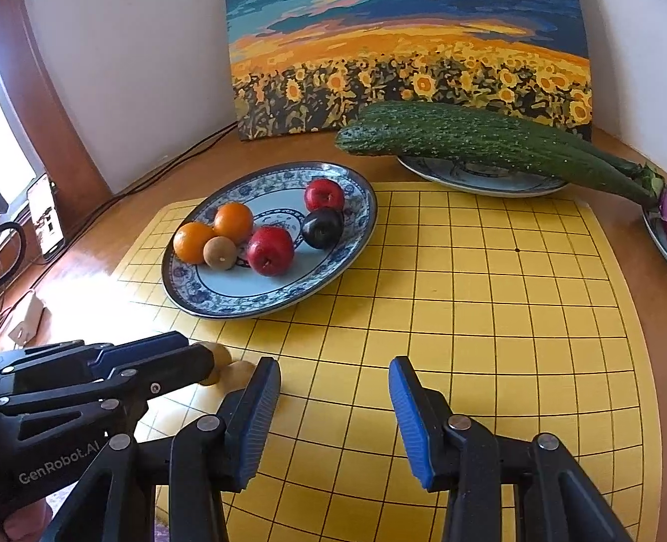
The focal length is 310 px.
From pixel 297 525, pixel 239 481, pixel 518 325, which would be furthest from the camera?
pixel 518 325

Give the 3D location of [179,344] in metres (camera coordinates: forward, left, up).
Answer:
(0.151, 0.085, -0.040)

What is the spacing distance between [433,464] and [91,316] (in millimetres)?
313

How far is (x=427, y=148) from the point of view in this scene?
0.220 meters

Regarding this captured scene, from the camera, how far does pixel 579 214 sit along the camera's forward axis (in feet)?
0.620

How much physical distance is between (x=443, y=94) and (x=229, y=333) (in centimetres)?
33.5

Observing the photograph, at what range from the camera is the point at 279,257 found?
18.6 cm

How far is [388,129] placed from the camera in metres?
0.228

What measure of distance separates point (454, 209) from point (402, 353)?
0.125 meters

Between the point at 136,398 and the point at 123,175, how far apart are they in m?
0.533

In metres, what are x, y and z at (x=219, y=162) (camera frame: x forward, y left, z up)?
(0.397, 0.162, 0.155)

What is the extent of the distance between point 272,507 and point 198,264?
0.183 meters

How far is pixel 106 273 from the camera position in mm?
282

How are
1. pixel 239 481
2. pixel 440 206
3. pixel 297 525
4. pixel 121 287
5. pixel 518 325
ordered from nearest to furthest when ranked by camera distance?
1. pixel 239 481
2. pixel 297 525
3. pixel 518 325
4. pixel 440 206
5. pixel 121 287

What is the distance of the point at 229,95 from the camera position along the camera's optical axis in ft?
1.487

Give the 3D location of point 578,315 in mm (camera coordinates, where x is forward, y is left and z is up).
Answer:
(138, -145, -25)

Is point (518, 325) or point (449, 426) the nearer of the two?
point (449, 426)

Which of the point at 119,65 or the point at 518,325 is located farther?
the point at 119,65

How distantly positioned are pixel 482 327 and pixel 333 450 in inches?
3.95

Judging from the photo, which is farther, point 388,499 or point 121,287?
point 121,287

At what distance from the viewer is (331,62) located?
0.326 metres

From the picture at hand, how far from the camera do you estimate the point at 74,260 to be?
33.9 centimetres

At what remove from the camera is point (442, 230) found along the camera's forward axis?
0.206 m
